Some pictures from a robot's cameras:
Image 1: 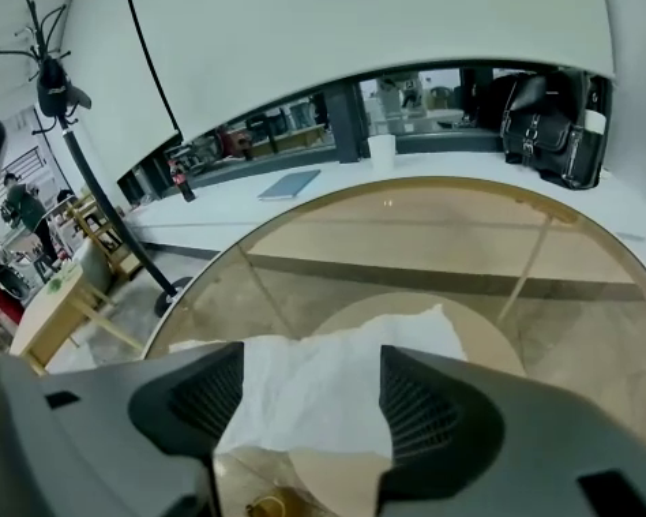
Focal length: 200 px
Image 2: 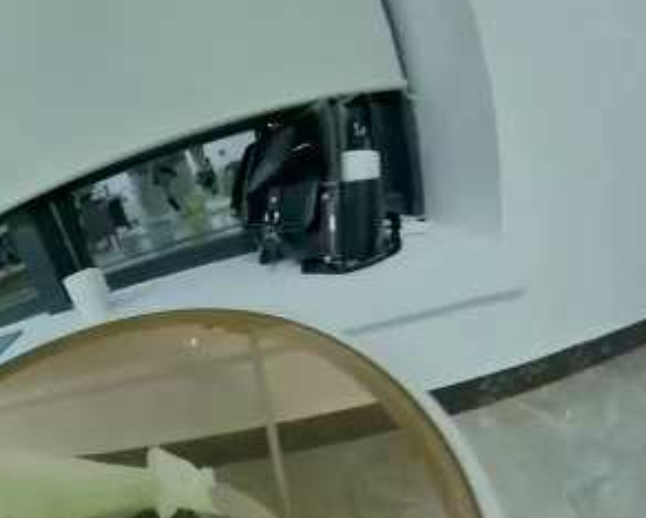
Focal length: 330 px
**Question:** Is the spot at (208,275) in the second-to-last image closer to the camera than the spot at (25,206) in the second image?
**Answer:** Yes.

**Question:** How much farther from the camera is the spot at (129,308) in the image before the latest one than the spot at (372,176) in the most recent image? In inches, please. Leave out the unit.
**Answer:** 17.6

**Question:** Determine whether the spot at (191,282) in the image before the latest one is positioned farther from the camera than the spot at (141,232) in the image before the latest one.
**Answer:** No.

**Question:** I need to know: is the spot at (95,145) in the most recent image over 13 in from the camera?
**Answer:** Yes.

